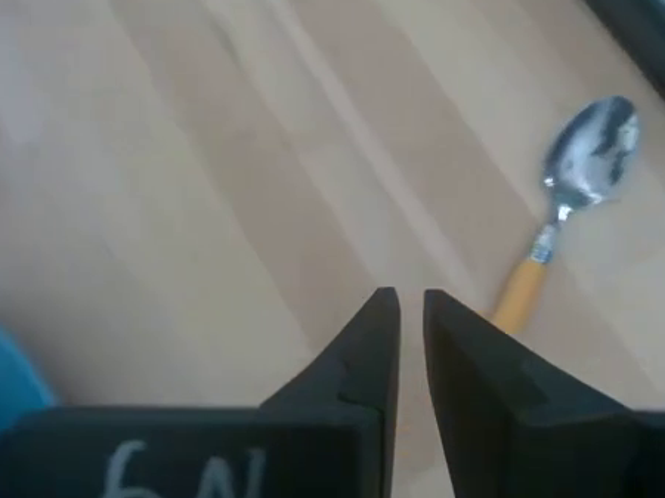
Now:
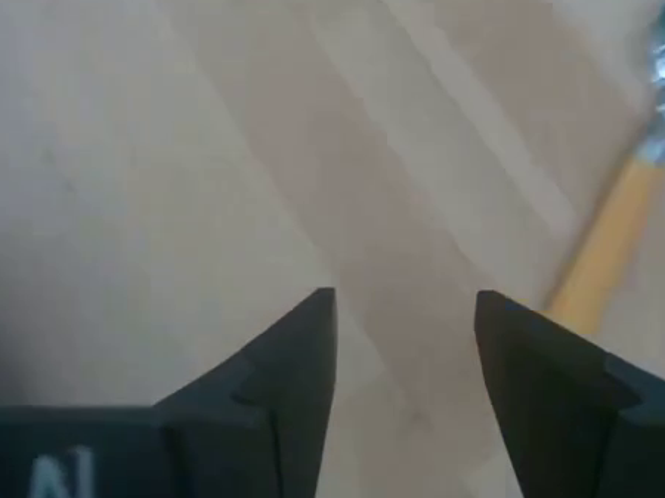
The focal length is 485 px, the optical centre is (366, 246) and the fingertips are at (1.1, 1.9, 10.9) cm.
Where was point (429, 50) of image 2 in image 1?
[381, 170]
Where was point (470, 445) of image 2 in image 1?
[409, 464]
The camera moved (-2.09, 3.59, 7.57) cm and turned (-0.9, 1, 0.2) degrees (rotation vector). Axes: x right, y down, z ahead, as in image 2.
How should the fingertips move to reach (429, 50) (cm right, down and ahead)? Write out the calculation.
Same point in image 1: (381, 170)
Lens distortion: small
Corrected for the turn = (381, 170) rotated by (0.9, -1, -0.2) degrees = (372, 162)
Shift in y = 162 - 50 = 112 px
Pixels from centre = 162 - 246 = -84 px
Depth = (focal length × move down - pixels from centre × move ahead) / shift = (485 × 3.59 - (-84) × 7.57) / 112 = (1741.15 - (-635.88)) / 112 = 2377.03 / 112 = 21.2 cm
Right of the camera = (x - centre x) × depth / focal length = (429 - 366) × 21.2 / 485 = 2.8 cm
Down from the camera = (y - centre y) × depth / focal length = (50 - 246) × 21.2 / 485 = -8.6 cm
Offset = (right, down, depth) - fingertips = (2.8, -8.6, 21.2) - (1.1, 1.9, 10.9) = (1.7, -10.5, 10.3) cm
If I closed now, would that point be between the fingertips? no
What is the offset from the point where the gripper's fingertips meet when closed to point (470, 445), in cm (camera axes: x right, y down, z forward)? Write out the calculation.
Same point in image 1: (409, 464)
Lens distortion: small
Corrected for the turn = (409, 464) rotated by (0.9, -1, -0.2) degrees = (401, 454)
Shift in x = 401 - 470 = -69 px
Pixels from centre = 401 - 366 = 35 px
Depth = (focal length × move right - pixels from centre × move ahead) / shift = (485 × (-2.09) - 35 × 7.57) / (-69) = (-1013.65 - 264.95) / (-69) = -1278.6 / (-69) = 18.5 cm
Right of the camera = (x - centre x) × depth / focal length = (470 - 366) × 18.5 / 485 = 4.0 cm
Down from the camera = (y - centre y) × depth / focal length = (445 - 246) × 18.5 / 485 = 7.6 cm
Offset = (right, down, depth) - fingertips = (4.0, 7.6, 18.5) - (1.1, 1.9, 10.9) = (2.9, 5.7, 7.6) cm
If I closed now, would that point be between the fingertips? no
